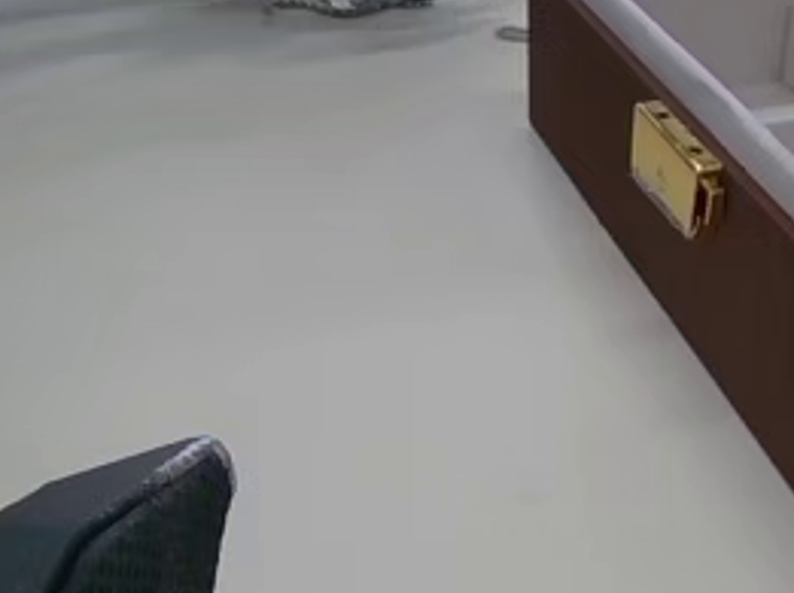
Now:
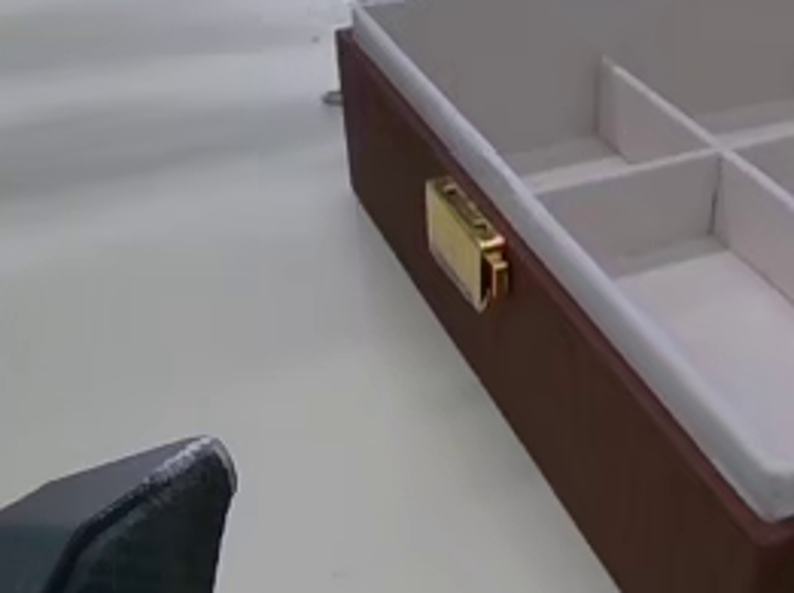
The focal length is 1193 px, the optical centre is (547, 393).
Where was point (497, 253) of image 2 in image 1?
[713, 178]
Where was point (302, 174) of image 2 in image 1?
[478, 105]
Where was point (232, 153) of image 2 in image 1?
[407, 81]
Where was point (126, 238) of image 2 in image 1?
[304, 158]
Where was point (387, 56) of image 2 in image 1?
out of view
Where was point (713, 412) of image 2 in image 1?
out of view
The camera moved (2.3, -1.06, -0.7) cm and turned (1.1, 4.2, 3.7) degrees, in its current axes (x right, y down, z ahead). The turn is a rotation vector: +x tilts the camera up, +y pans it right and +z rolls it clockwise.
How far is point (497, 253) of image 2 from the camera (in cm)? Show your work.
Match in image 1: (713, 178)
Lens distortion: small
Without the rotation = (713, 178) rotated by (-1.1, -4.2, -3.7) degrees = (611, 196)
Parallax in x = 611 − 497 = 114 px
Pixels from centre = 611 − 547 = 64 px
Depth = (focal length × move right − pixels from centre × move ahead) / parallax = (1193 × 2.3 − 64 × (-0.7)) / 114 = (2743.9 − (-44.8)) / 114 = 2788.7 / 114 = 24.5 cm
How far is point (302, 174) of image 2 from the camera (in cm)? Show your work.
Match in image 1: (478, 105)
Lens distortion: small
Without the rotation = (478, 105) rotated by (-1.1, -4.2, -3.7) degrees = (372, 135)
Parallax in x = 372 − 302 = 70 px
Pixels from centre = 372 − 547 = -175 px
Depth = (focal length × move right − pixels from centre × move ahead) / parallax = (1193 × 2.3 − (-175) × (-0.7)) / 70 = (2743.9 − 122.5) / 70 = 2621.4 / 70 = 37.4 cm
